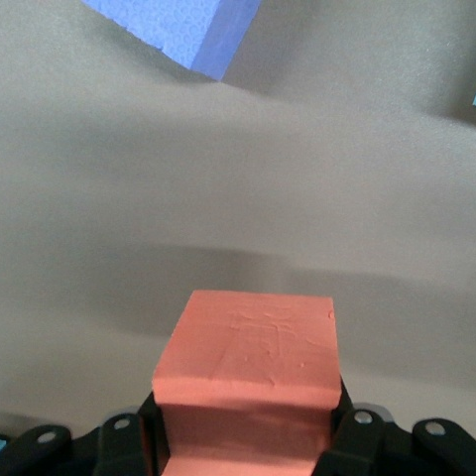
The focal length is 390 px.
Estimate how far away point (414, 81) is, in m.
0.211
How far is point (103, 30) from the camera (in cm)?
21.6
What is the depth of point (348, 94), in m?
0.215
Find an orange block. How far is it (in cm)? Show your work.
Position in the image: (246, 381)
Opposite edges: (153, 383), (339, 383)
Apparent size = 339 - 153 = 186 px
Actual size ≈ 5.9 cm
Depth = focal length · actual size / apparent size = 390 · 5.9 / 186 = 12.4 cm
